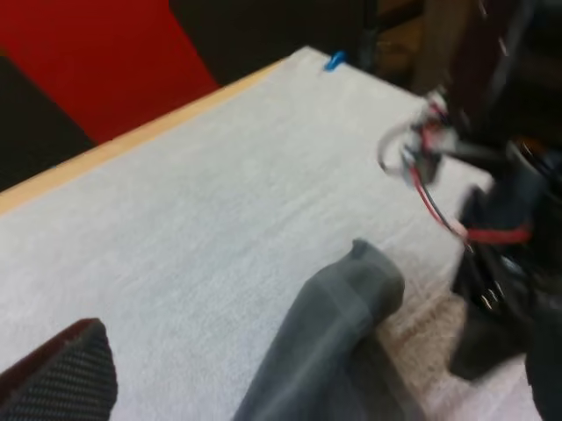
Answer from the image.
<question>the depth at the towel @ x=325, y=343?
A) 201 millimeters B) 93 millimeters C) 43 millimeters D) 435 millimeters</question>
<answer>D</answer>
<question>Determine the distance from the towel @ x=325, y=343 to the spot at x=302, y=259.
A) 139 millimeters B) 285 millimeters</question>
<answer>A</answer>
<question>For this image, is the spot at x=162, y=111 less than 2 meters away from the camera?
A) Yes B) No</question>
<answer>A</answer>
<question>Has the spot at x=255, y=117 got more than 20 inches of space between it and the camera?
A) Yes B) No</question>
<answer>A</answer>
